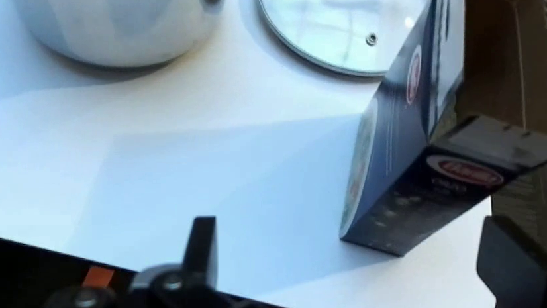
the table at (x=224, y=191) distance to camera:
33.2 cm
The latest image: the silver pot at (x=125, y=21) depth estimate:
31.5 cm
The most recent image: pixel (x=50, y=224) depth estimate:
29.8 cm
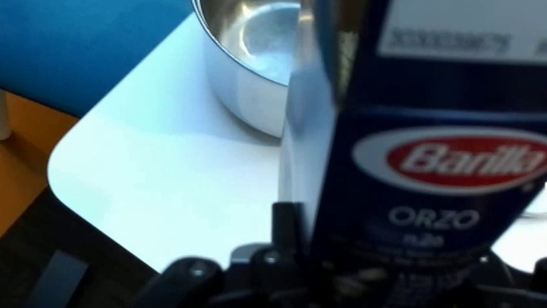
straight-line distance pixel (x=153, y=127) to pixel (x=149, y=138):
1.1 cm
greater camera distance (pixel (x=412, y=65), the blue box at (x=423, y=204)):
the blue box at (x=423, y=204)
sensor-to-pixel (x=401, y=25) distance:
6.1 cm
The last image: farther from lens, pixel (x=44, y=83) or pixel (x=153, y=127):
pixel (x=44, y=83)
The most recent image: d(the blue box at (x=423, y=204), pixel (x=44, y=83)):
68.1 cm
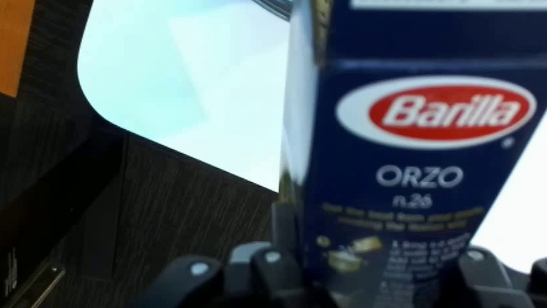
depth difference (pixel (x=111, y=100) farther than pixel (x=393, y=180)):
24.5 cm
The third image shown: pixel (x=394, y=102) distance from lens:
7.5 cm
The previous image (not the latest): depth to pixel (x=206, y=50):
35.3 cm
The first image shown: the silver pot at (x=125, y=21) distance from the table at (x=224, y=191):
12.8 cm
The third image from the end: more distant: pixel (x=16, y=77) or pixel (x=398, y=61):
pixel (x=16, y=77)
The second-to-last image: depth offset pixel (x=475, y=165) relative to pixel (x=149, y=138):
-31.3 cm
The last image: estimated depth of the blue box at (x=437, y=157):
8.3 cm
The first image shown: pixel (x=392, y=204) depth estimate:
25.9 cm
